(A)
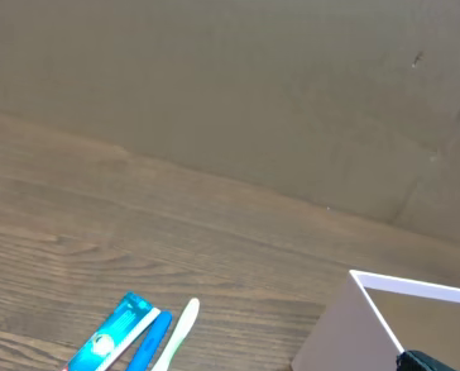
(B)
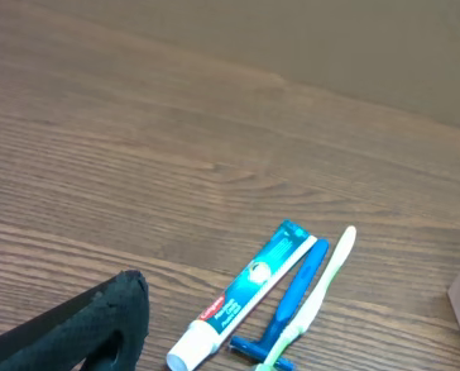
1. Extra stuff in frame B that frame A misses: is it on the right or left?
left
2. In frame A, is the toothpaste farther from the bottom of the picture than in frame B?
no
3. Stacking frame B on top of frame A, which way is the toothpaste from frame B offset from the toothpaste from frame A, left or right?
right
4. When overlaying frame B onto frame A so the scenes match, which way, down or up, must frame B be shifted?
down
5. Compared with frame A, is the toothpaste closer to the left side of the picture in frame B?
no
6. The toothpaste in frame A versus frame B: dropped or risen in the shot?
dropped
